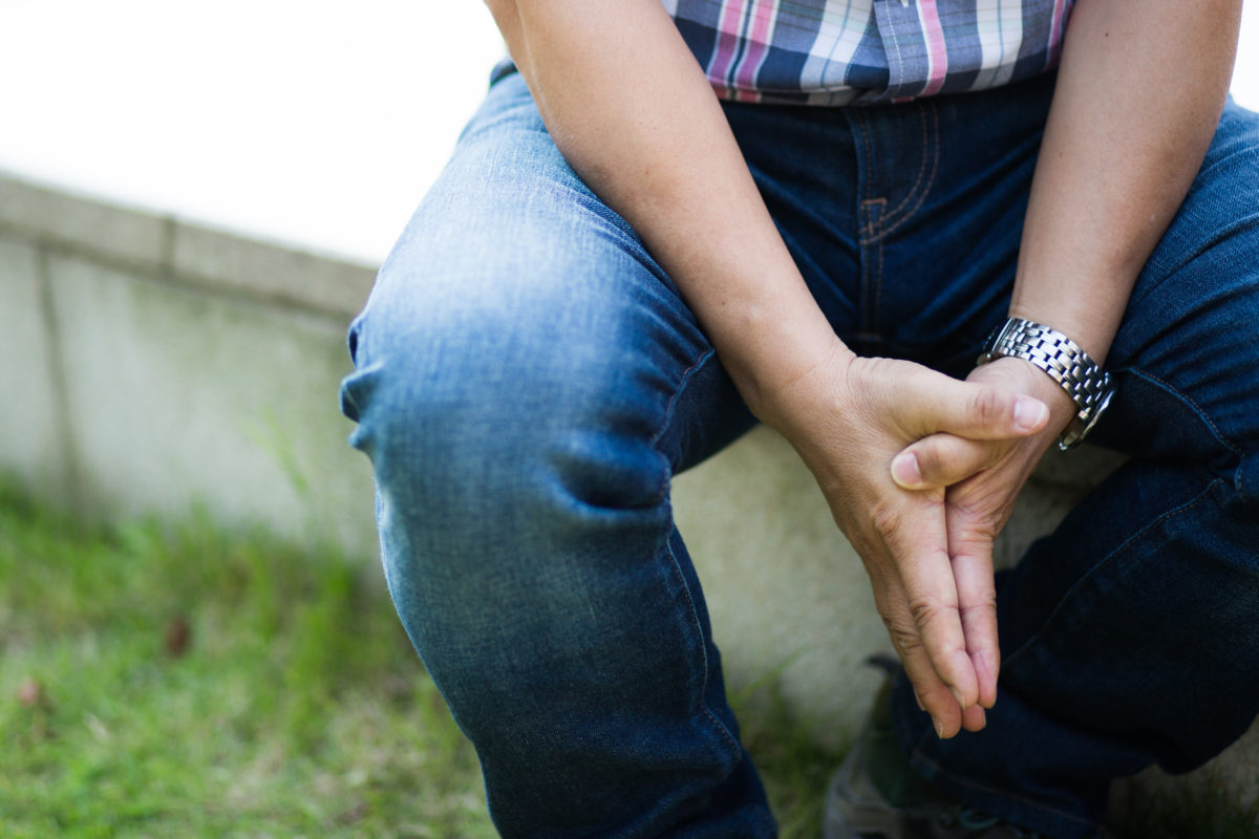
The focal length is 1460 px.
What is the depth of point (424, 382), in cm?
58.7
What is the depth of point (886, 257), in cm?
74.3
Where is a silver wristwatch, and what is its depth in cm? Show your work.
Position in the image: (1058, 369)
Endpoints: (1005, 322), (1102, 413)
Apparent span = √((1102 − 1005)² + (413 − 322)²) = 133 px
True span ≈ 6.3 cm
Depth = focal length × true span / apparent span = 1460 × 6.3 / 133 = 69.2 cm
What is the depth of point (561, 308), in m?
0.602
